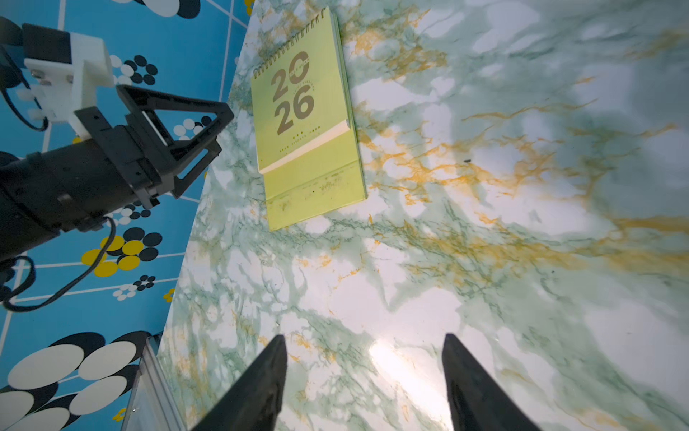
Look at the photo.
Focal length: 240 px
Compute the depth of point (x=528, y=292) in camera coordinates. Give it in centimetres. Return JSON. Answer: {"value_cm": 16.6}
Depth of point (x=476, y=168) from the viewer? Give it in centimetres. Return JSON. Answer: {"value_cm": 19.0}
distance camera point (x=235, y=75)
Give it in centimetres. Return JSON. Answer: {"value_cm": 40.8}
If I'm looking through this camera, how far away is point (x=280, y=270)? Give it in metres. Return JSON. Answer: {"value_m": 0.300}
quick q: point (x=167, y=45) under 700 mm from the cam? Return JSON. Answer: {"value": true}
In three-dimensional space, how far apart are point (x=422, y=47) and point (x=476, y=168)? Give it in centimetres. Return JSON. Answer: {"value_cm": 12.1}
